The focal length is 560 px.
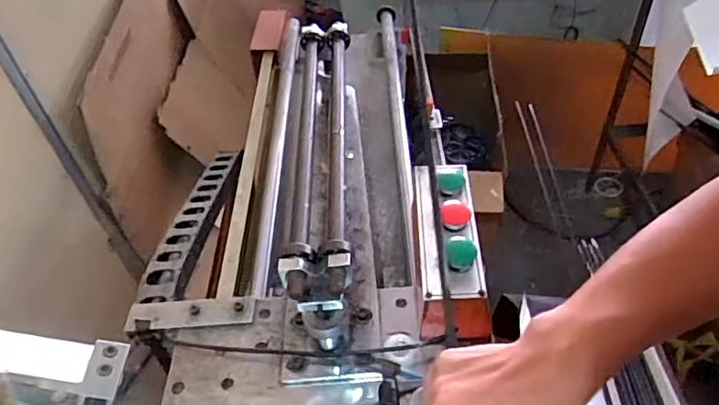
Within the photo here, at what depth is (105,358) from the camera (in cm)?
41.8

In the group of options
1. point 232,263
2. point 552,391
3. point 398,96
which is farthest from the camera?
point 398,96

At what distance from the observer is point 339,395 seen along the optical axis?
64.4 cm

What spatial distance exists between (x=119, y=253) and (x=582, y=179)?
1394 mm

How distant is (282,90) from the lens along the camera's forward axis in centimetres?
121.0

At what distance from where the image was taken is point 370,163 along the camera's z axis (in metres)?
1.043

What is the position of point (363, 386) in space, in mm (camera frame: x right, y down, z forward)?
(5, 211, 645)

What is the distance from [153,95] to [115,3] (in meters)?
0.327

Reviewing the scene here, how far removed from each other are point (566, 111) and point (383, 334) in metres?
1.116

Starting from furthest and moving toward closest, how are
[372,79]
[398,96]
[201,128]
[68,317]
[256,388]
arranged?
[201,128] > [68,317] > [372,79] > [398,96] > [256,388]

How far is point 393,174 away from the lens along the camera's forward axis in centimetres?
105.0

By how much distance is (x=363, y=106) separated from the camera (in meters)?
1.242

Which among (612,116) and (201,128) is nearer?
(612,116)

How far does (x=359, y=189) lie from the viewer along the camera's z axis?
2.808 feet

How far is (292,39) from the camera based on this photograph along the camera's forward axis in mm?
1300

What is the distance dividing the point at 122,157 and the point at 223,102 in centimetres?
65.9

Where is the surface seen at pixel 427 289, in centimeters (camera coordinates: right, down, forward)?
(7.6, 9.7, 62.0)

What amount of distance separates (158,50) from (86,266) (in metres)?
0.793

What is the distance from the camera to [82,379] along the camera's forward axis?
1.362ft

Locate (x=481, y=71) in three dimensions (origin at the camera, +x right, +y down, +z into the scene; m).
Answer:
(0.374, -0.401, 1.692)

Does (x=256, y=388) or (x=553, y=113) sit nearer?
(x=256, y=388)

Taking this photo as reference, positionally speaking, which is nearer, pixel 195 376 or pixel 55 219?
pixel 195 376

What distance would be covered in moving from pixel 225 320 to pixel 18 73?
0.807 m
